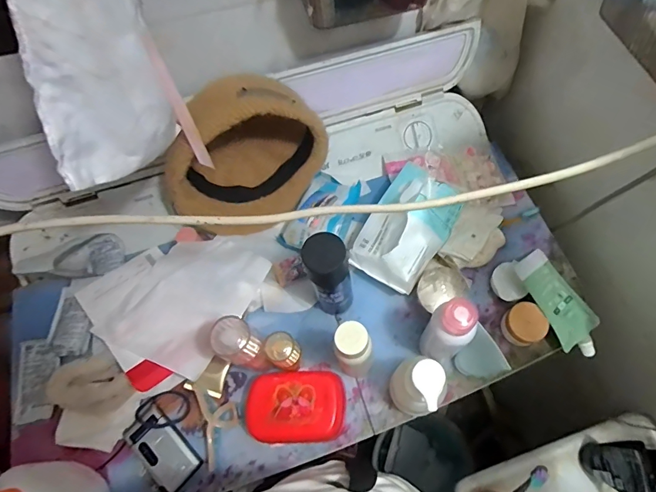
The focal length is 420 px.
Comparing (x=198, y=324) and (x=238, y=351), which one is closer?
(x=238, y=351)

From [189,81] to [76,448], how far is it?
1.730 ft

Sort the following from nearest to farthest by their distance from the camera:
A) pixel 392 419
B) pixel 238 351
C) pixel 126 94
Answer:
pixel 126 94 < pixel 238 351 < pixel 392 419

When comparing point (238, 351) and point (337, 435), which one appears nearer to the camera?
point (238, 351)

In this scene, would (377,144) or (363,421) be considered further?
(377,144)

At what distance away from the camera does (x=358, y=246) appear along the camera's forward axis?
61.6 centimetres

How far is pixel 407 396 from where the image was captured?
49.7 cm

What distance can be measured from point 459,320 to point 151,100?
38.1 cm

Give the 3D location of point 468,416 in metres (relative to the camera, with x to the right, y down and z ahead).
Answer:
(0.477, 0.571, 1.385)

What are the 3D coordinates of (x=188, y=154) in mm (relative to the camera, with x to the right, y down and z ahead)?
(-176, -118, 546)

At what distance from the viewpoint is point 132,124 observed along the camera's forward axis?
413 millimetres

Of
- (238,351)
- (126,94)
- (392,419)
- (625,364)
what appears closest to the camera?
(126,94)

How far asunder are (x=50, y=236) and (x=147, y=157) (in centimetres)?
38.7

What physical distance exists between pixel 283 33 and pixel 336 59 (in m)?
0.09

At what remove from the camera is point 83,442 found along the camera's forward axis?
1.987 feet

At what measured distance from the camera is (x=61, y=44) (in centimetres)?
32.7

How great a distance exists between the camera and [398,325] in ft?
2.06

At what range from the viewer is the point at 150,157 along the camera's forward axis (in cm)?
43.9

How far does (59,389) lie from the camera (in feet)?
1.98

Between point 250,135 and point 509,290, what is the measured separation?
479 mm

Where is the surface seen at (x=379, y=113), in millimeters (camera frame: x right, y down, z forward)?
(91, -235, 714)

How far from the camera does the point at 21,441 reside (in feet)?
2.04

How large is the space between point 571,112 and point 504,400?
0.84 m
